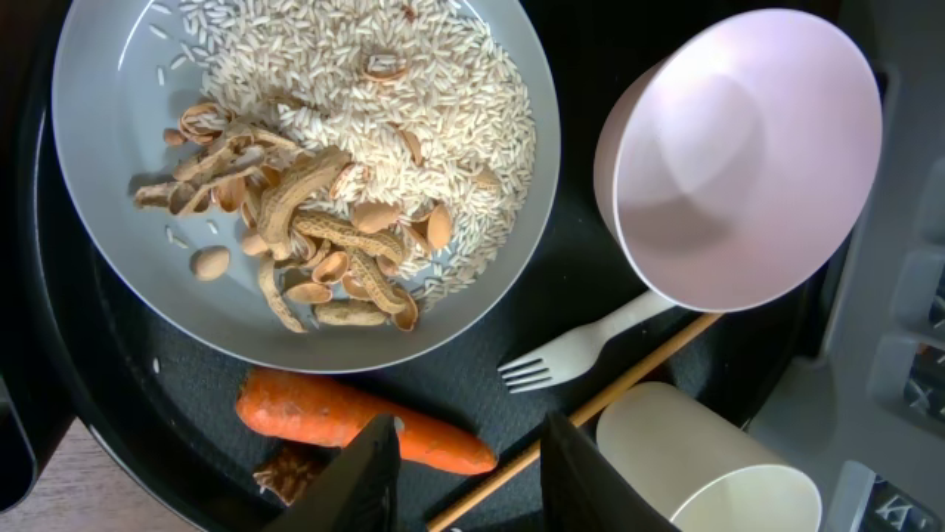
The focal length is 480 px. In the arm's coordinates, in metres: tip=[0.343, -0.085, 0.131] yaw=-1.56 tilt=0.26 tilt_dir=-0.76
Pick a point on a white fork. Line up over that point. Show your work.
White fork: pixel (563, 359)
Where the gripper would land: (420, 264)
Error right in the picture ≈ 0.072 m
Error up in the picture ≈ -0.053 m
Picture right, in the arm's axes = (cos(yaw), sin(yaw)) = (cos(-1.56), sin(-1.56)) = (0.011, -1.000)
Picture up, in the arm's axes = (-sin(yaw), cos(yaw)) = (1.000, 0.011)
Move = error right · picture right + error up · picture up = 0.072 · (0.011, -1.000) + (-0.053) · (1.000, 0.011) = (-0.052, -0.073) m
New position = tip + move = (0.343, -0.085) + (-0.052, -0.073) = (0.291, -0.158) m
Length of the move = √((-0.052)² + (-0.073)²) = 0.090 m
Lined up before moving (within 0.02 m)? 0.090 ≥ 0.02, so no
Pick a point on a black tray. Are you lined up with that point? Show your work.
Black tray: pixel (158, 415)
Where the gripper would land: (420, 264)
Error right in the picture ≈ -0.124 m
Error up in the picture ≈ -0.071 m
Picture right, in the arm's axes = (cos(yaw), sin(yaw)) = (cos(-1.56), sin(-1.56)) = (0.011, -1.000)
Picture up, in the arm's axes = (-sin(yaw), cos(yaw)) = (1.000, 0.011)
Move = error right · picture right + error up · picture up = -0.124 · (0.011, -1.000) + (-0.071) · (1.000, 0.011) = (-0.072, 0.123) m
New position = tip + move = (0.343, -0.085) + (-0.072, 0.123) = (0.271, 0.038) m
Length of the move = √((-0.072)² + 0.123²) = 0.143 m
Lined up (within 0.02 m)? 0.143 ≥ 0.02, so no
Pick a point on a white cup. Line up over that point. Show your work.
White cup: pixel (706, 475)
Where the gripper would land: (420, 264)
Error right in the picture ≈ 0.111 m
Error up in the picture ≈ -0.075 m
Picture right, in the arm's axes = (cos(yaw), sin(yaw)) = (cos(-1.56), sin(-1.56)) = (0.011, -1.000)
Picture up, in the arm's axes = (-sin(yaw), cos(yaw)) = (1.000, 0.011)
Move = error right · picture right + error up · picture up = 0.111 · (0.011, -1.000) + (-0.075) · (1.000, 0.011) = (-0.074, -0.112) m
New position = tip + move = (0.343, -0.085) + (-0.074, -0.112) = (0.269, -0.197) m
Length of the move = √((-0.074)² + (-0.112)²) = 0.134 m
Lined up before moving (within 0.02 m)? 0.134 ≥ 0.02, so no
